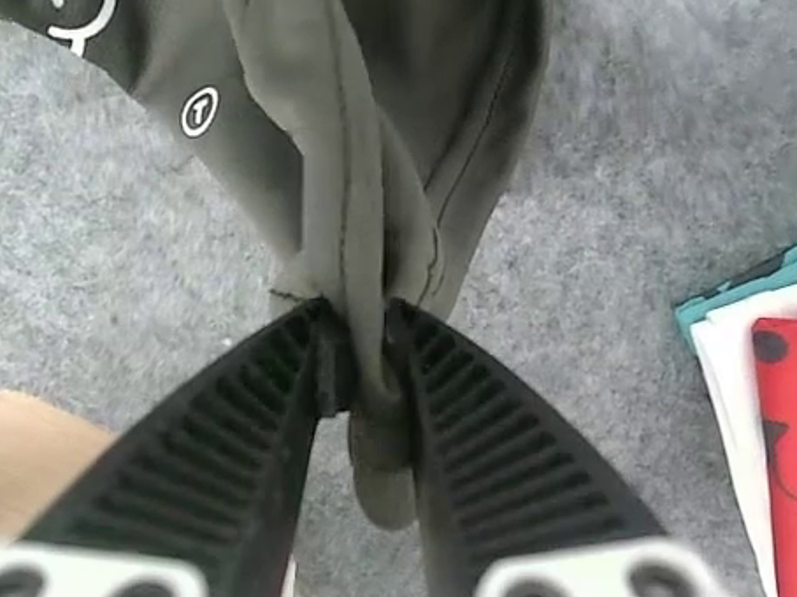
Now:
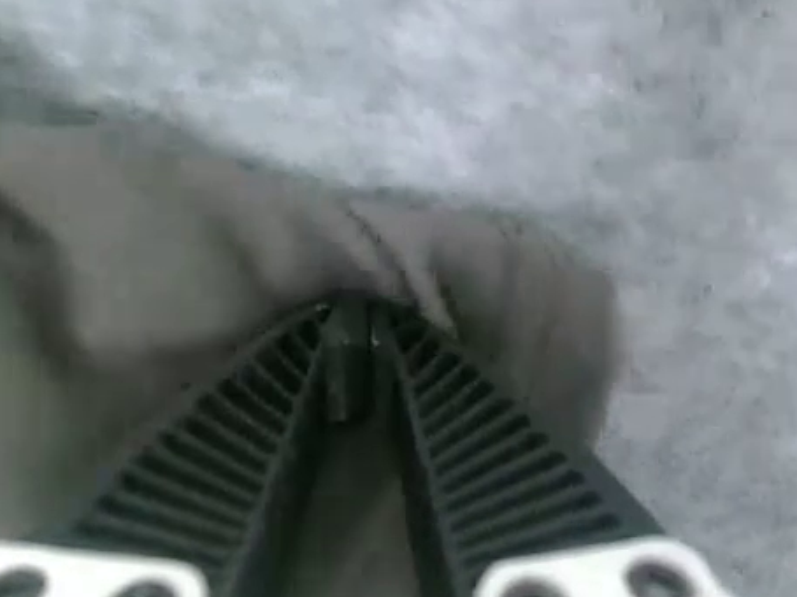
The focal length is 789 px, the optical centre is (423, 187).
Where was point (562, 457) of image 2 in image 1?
on the gripper
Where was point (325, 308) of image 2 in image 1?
moved
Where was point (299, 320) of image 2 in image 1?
moved
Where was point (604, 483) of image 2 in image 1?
on the gripper
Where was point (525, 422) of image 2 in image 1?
on the gripper
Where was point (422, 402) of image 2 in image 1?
on the gripper
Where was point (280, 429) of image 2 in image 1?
on the gripper
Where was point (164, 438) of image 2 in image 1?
on the gripper
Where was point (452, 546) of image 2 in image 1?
on the gripper
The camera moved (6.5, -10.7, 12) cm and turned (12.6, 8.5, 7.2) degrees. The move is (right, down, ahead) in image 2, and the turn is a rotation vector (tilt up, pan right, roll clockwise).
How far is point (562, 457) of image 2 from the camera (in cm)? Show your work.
In image 1: it moves with the camera, so can't triangulate
Depth: about 9.4 cm
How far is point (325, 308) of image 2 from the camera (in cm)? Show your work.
In image 1: it moved, so can't triangulate
Depth: about 12.0 cm
